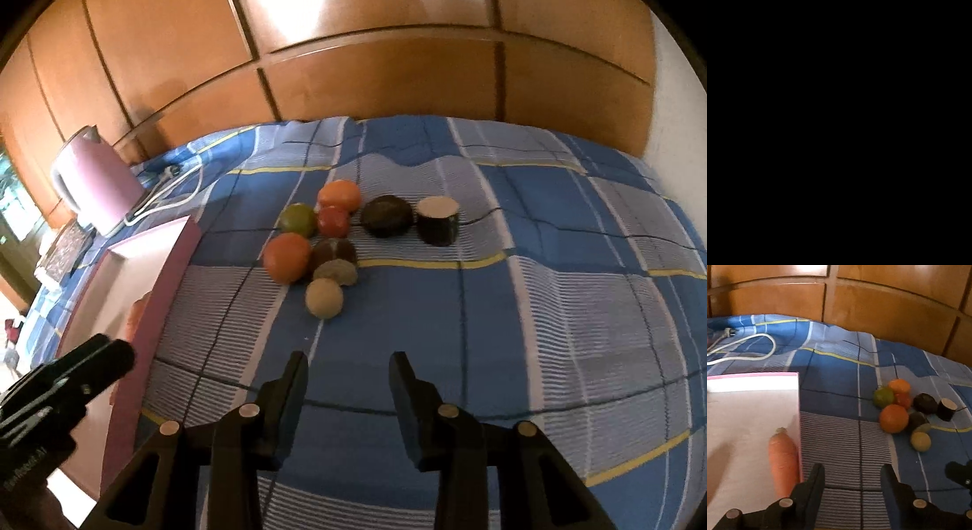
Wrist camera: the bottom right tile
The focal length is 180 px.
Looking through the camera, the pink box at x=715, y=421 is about 20.2 centimetres away.
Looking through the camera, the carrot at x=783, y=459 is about 15.2 centimetres away.
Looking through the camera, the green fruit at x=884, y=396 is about 26.2 centimetres away.
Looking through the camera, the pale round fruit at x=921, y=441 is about 20.7 centimetres away.
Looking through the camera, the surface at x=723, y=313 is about 43.0 centimetres away.
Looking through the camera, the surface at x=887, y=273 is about 37.5 centimetres away.
